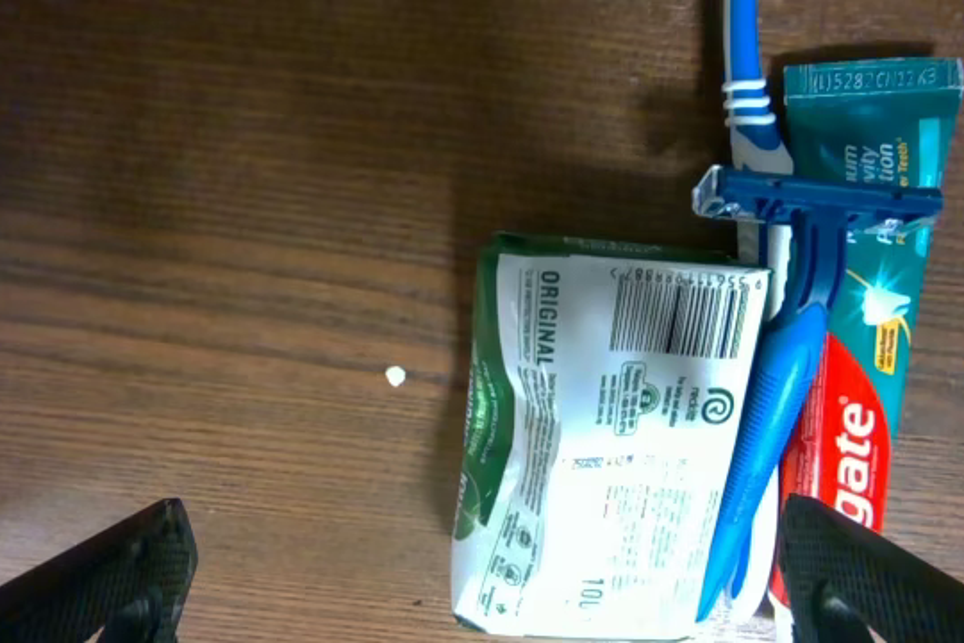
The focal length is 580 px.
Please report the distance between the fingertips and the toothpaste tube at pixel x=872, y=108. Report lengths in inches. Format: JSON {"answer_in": 4.6}
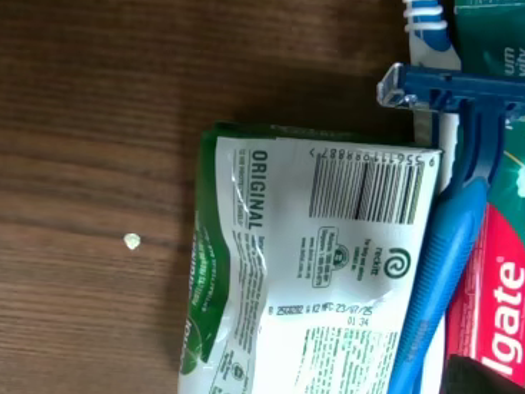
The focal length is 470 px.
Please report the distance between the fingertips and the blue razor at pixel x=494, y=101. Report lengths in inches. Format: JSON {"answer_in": 3.6}
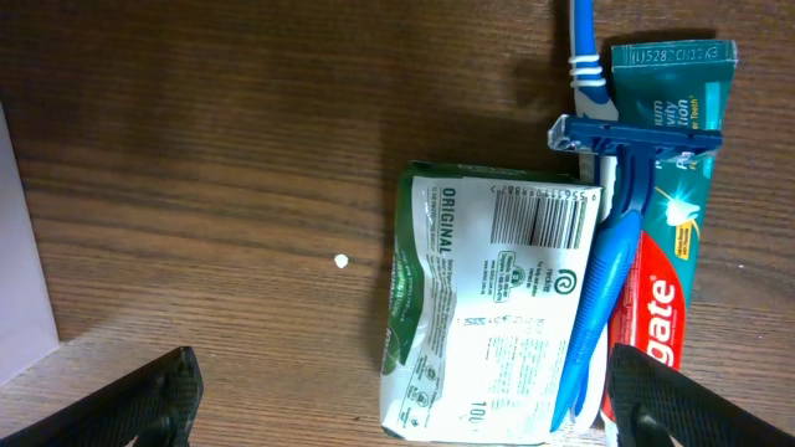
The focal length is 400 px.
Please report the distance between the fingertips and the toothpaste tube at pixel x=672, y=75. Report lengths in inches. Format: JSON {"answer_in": 4.6}
